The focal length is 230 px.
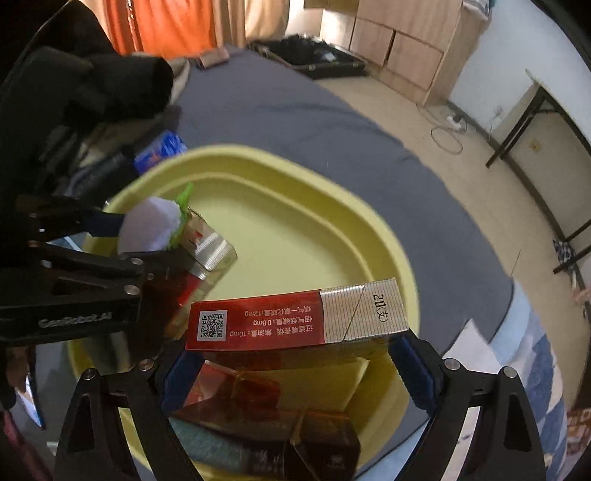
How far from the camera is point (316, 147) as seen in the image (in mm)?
253

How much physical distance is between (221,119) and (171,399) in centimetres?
32.8

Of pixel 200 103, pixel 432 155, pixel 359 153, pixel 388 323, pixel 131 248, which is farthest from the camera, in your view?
pixel 432 155

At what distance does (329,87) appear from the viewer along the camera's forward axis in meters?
1.204

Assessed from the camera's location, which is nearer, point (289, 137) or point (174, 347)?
point (174, 347)

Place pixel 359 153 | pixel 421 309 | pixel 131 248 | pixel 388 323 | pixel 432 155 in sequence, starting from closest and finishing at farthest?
pixel 388 323, pixel 131 248, pixel 421 309, pixel 359 153, pixel 432 155

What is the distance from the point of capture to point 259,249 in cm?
19.3

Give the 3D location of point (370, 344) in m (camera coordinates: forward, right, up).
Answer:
(0.083, 0.031, -0.042)

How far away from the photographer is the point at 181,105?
1.002ft

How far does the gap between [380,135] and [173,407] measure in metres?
0.331

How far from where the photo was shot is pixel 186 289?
0.165 meters

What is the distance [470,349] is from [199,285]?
0.252m

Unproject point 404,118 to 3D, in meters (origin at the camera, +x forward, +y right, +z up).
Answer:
(1.102, 0.634, 0.728)

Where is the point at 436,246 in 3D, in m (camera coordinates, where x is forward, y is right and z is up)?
(0.201, 0.142, -0.004)

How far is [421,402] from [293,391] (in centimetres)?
10.7

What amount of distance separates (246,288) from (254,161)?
110 mm

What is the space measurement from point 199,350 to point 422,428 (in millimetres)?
200

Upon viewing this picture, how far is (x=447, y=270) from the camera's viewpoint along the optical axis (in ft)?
0.624

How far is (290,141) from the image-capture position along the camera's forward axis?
258 millimetres

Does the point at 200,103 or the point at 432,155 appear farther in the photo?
the point at 432,155

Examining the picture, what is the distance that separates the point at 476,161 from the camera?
3.308 feet

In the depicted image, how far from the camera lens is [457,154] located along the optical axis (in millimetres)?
1007

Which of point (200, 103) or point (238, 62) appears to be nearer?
point (200, 103)
